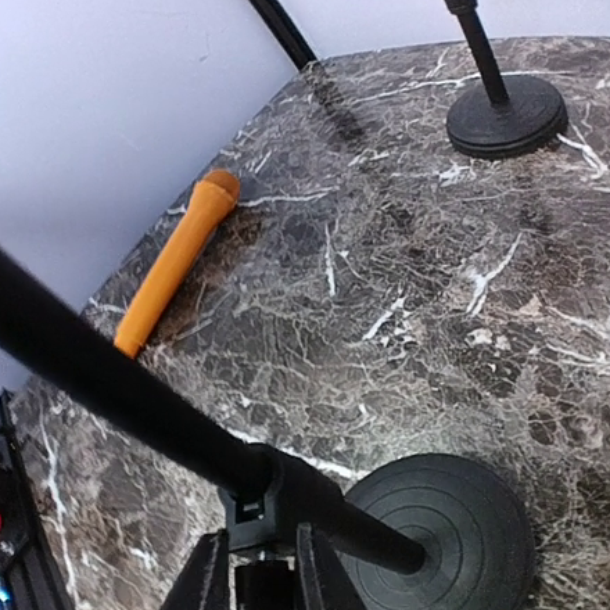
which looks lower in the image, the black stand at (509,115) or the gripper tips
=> the gripper tips
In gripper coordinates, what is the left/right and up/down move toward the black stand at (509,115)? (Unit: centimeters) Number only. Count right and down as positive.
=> [19.8, -8.9]
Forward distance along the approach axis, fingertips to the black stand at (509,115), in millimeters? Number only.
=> 296
